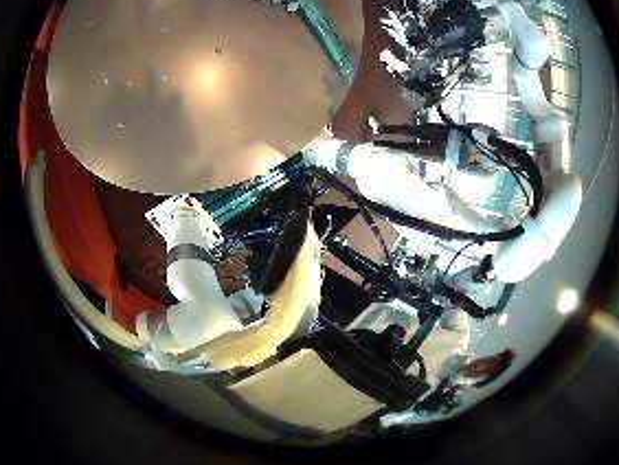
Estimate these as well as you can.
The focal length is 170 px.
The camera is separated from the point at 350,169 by 377 mm.
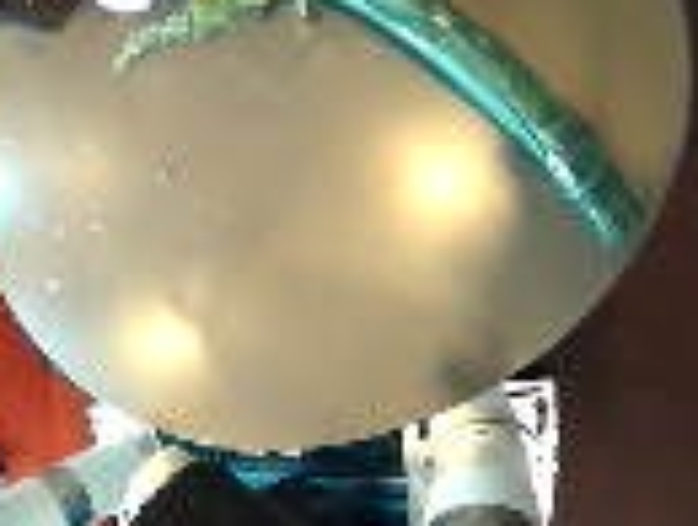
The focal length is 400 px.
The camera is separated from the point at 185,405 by 361 mm.
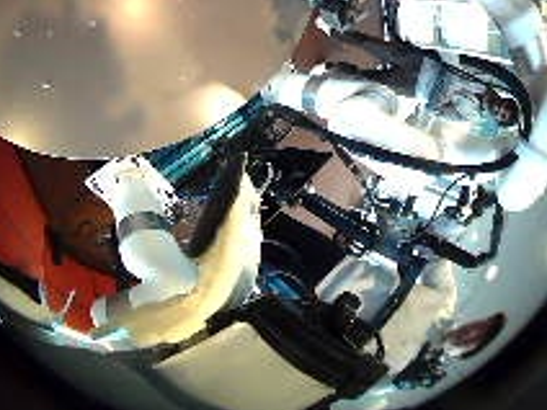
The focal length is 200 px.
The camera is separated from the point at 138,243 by 272 mm.
